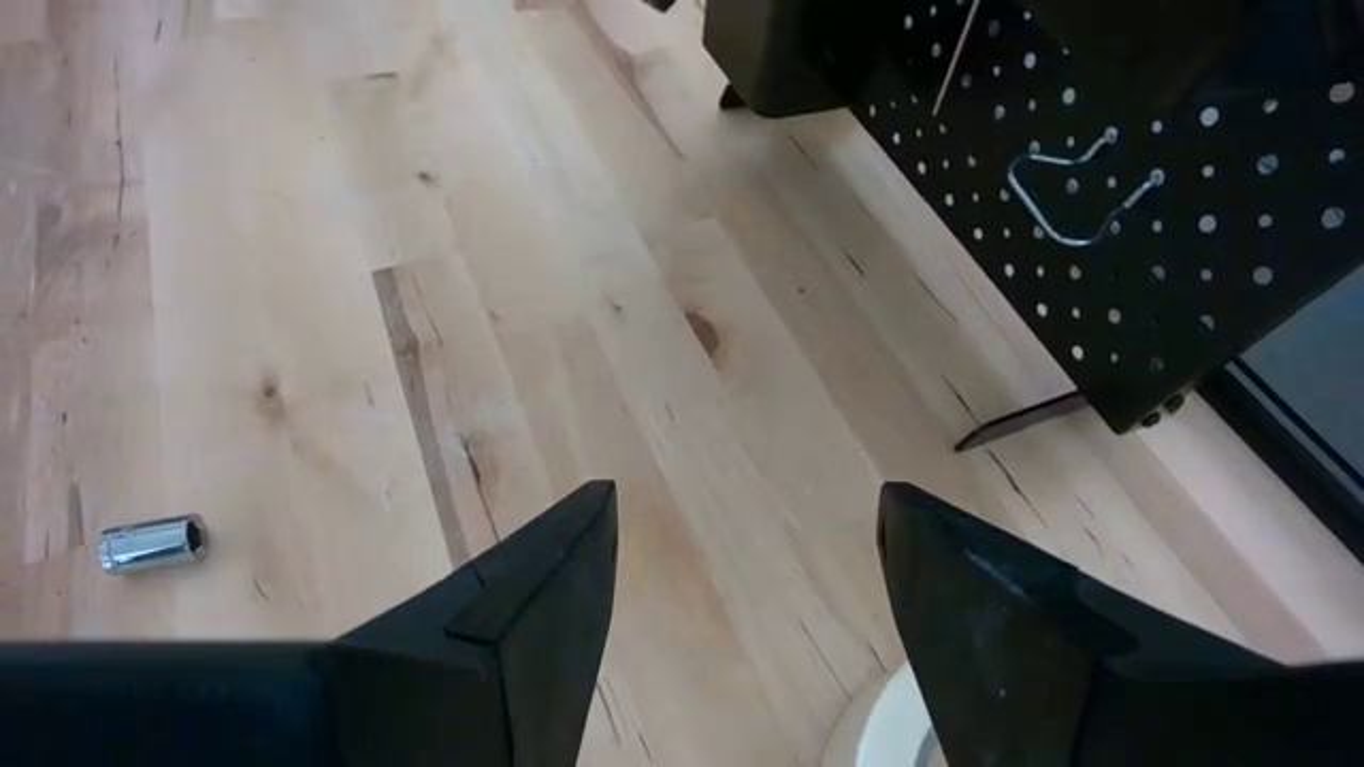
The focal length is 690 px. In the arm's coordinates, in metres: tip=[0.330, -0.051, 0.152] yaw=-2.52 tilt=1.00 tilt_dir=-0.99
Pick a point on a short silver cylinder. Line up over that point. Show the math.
Short silver cylinder: pixel (154, 544)
Going straight down, the gripper lands at: (685, 714)
Gap right in the picture ≈ -0.184 m
Gap up in the picture ≈ 0.045 m
Picture right, in the arm's axes = (cos(yaw), sin(yaw)) = (cos(-2.52), sin(-2.52)) = (-0.813, -0.582)
Picture up, in the arm's axes = (-sin(yaw), cos(yaw)) = (0.582, -0.813)
Move = gap right * picture right + gap up * picture up = -0.184 * (-0.813, -0.582) + 0.045 * (0.582, -0.813) = (0.176, 0.071) m
New position = tip + move = (0.330, -0.051) + (0.176, 0.071) = (0.506, 0.020) m
Length of the move = sqrt(0.176^2 + 0.071^2) = 0.190 m
Lined up already (within 0.02 m)? 0.190 >= 0.02, so no
